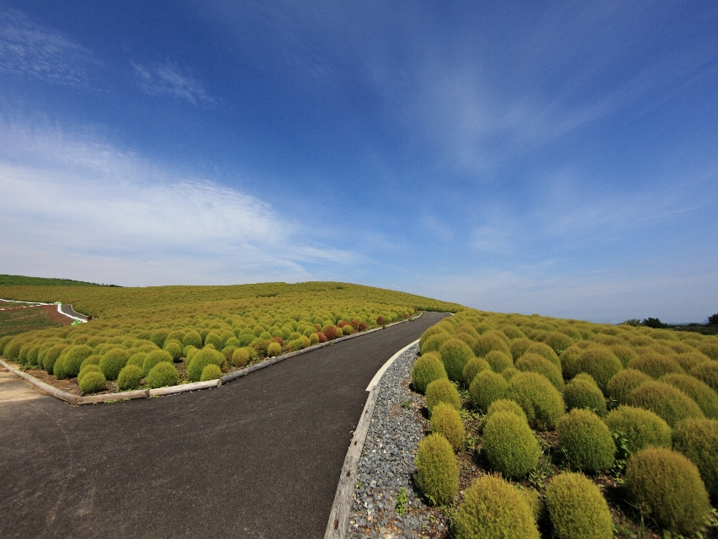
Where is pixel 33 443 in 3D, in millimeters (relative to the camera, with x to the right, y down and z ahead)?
(-7374, 3982, 6461)

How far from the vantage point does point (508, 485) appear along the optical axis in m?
3.77

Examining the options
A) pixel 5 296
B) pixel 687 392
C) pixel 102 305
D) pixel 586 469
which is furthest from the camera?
pixel 5 296

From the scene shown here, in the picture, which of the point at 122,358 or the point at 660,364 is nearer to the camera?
the point at 660,364

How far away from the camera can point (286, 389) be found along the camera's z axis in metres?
9.28

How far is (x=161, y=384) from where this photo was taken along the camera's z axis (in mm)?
9514

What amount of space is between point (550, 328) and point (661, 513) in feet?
43.6

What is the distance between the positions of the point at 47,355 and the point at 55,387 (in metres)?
3.08

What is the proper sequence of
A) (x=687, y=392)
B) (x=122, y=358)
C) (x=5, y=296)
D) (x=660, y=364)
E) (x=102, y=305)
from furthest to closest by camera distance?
(x=5, y=296)
(x=102, y=305)
(x=122, y=358)
(x=660, y=364)
(x=687, y=392)

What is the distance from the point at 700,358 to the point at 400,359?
9.32 metres

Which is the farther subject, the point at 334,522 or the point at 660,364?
the point at 660,364

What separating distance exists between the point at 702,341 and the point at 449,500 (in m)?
15.7

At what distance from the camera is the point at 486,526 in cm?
344

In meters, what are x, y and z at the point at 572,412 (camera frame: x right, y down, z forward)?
(4.06, 2.74, 5.27)

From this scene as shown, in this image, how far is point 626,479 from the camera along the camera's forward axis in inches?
162

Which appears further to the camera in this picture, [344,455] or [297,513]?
[344,455]

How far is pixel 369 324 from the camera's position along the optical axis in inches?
910

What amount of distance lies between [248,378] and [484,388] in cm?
810

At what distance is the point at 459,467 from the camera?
501cm

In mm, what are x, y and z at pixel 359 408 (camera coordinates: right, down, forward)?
(17, 3889, 7793)

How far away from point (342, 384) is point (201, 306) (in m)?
29.9

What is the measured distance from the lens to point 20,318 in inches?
1214

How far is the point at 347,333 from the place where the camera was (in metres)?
18.8
